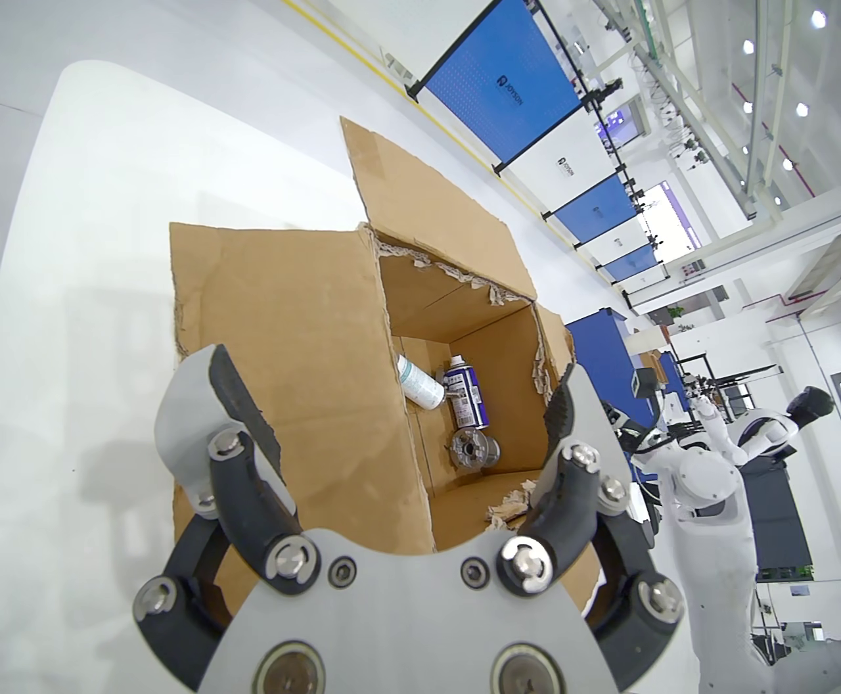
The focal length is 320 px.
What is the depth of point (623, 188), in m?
4.02
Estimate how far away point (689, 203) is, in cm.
503.5
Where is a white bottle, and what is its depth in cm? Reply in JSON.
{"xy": [422, 389], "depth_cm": 39.4}
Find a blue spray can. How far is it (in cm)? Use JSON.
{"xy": [460, 379], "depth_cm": 46.6}
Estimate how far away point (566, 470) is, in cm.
8.0
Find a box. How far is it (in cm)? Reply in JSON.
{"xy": [313, 317], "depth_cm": 17.8}
